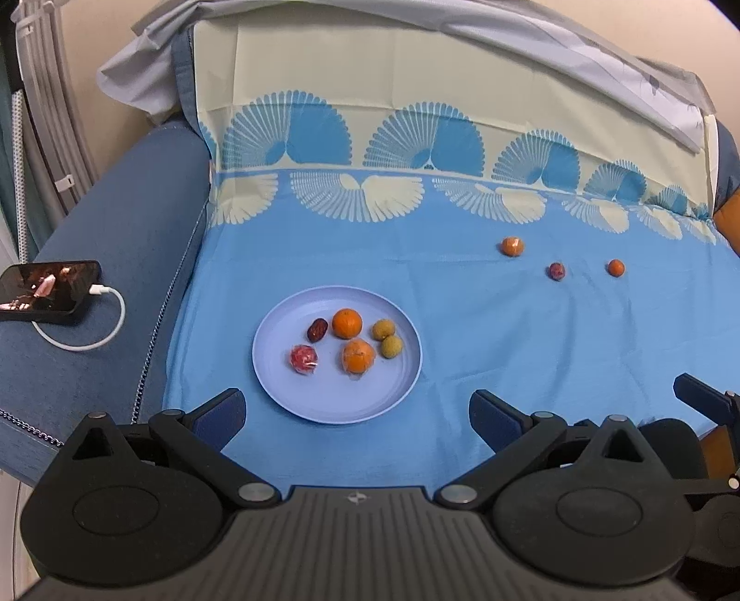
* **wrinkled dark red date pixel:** (317, 329)
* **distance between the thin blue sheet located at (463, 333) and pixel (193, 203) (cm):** 48.4
